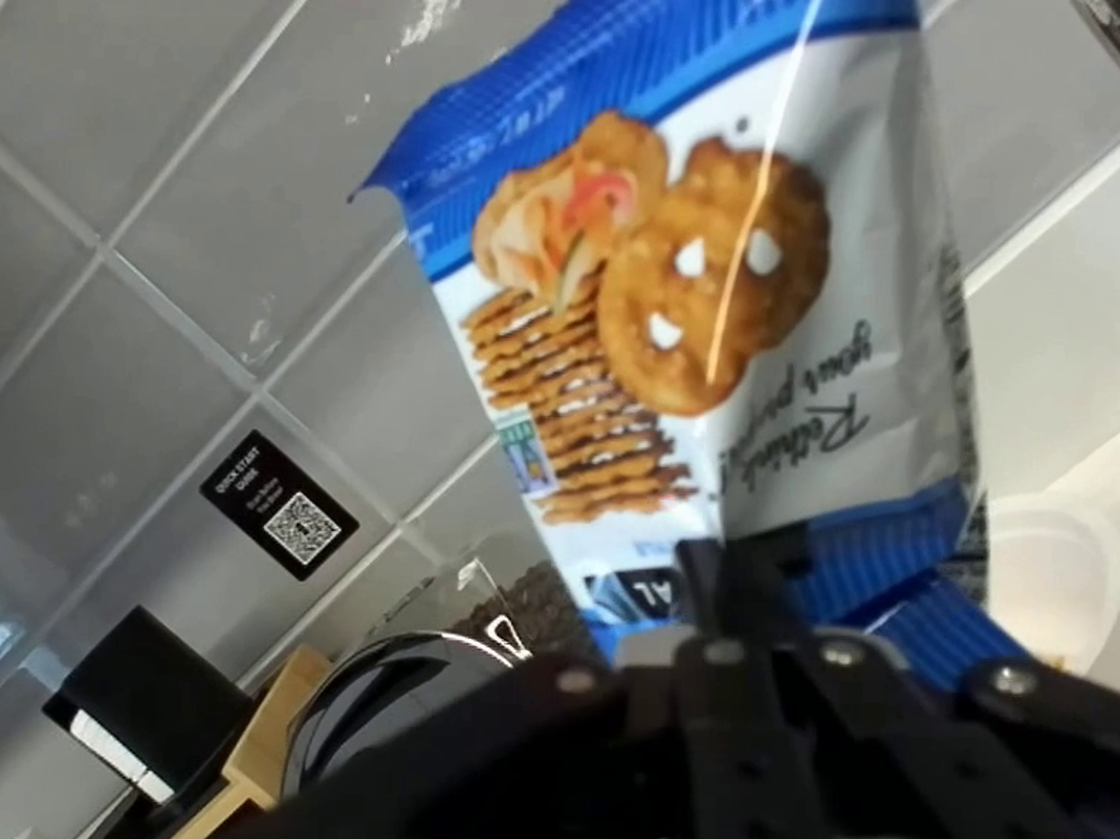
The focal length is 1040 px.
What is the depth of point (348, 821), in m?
0.095
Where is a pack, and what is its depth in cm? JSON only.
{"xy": [693, 284], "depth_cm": 14.4}
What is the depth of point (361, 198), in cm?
50.0
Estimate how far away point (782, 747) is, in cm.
10.0
